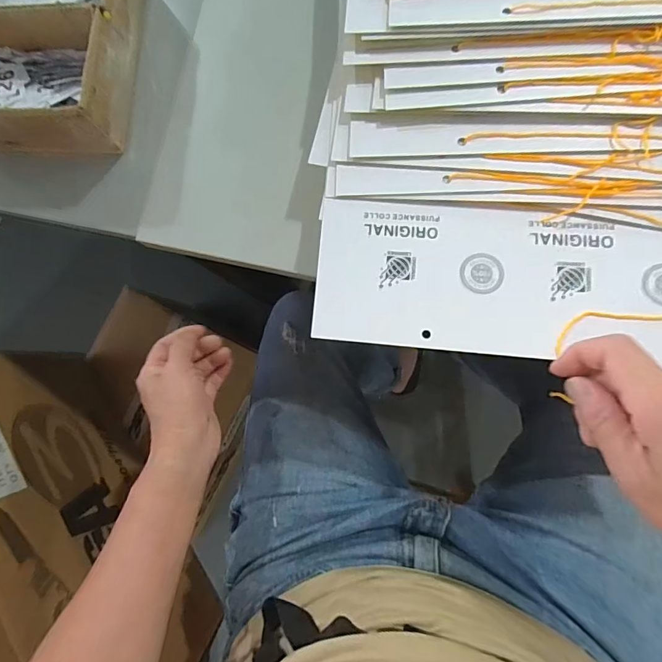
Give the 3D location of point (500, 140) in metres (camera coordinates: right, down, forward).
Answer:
(0.113, -0.130, 0.309)

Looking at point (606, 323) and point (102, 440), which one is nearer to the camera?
point (606, 323)

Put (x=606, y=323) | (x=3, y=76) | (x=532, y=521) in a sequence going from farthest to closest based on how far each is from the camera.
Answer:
1. (x=532, y=521)
2. (x=3, y=76)
3. (x=606, y=323)

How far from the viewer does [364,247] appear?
1.049 feet

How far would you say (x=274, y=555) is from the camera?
0.418 metres

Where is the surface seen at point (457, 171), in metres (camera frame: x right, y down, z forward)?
(0.086, -0.112, 0.315)

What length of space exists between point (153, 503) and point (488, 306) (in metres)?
0.280

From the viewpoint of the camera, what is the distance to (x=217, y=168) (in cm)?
37.3

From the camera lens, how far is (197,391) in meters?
0.379

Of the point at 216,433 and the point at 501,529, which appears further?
the point at 501,529

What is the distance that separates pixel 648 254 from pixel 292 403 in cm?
33.7

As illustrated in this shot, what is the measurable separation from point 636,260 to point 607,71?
124 millimetres

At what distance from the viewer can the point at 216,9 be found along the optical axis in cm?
38.0

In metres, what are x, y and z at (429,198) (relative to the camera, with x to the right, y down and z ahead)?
(0.068, -0.094, 0.320)

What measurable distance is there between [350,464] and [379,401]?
2.084 feet

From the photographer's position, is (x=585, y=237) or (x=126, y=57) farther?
(x=126, y=57)

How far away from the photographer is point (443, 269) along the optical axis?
1.037 ft

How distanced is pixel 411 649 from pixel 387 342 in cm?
18.8

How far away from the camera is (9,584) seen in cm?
42.2

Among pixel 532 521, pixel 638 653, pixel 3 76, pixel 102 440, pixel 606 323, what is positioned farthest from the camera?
pixel 102 440

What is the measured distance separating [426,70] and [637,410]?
0.799 feet

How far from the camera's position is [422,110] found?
31.1 centimetres

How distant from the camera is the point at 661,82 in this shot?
298 millimetres
